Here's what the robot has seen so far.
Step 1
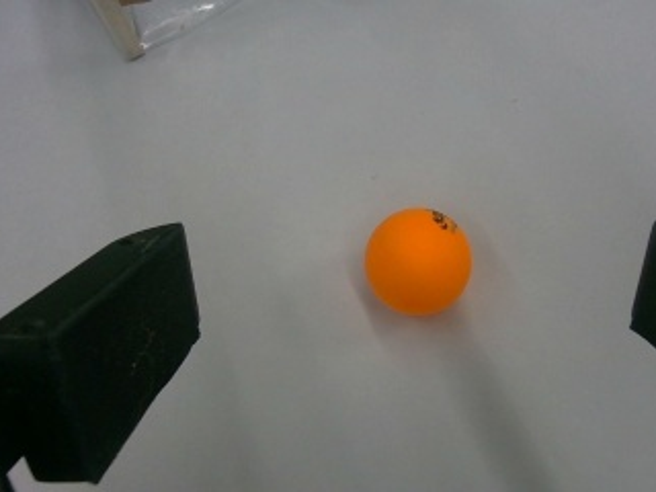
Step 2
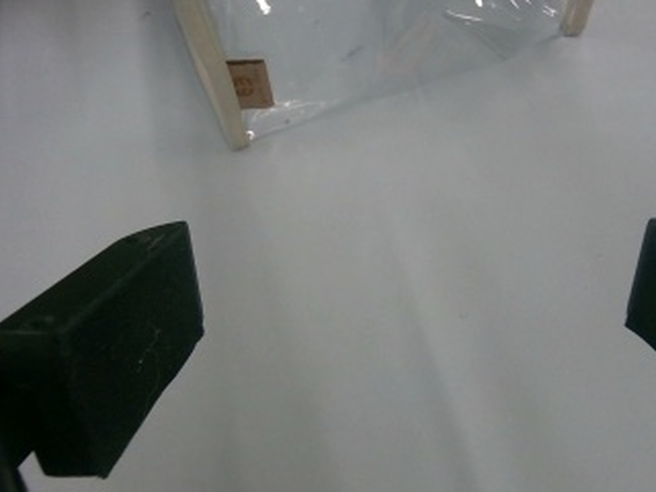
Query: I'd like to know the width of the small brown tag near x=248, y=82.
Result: 0.017 m
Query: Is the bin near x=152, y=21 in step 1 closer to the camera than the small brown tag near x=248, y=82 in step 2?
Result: No
